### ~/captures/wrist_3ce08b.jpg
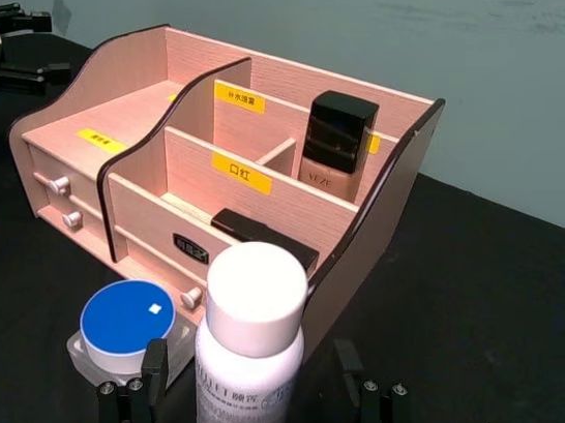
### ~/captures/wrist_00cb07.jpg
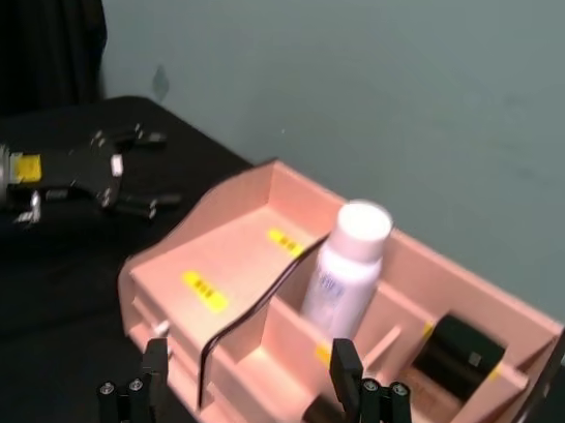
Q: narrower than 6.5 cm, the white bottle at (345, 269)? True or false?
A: true
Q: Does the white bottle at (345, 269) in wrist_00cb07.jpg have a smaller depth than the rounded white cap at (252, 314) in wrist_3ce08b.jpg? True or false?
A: false
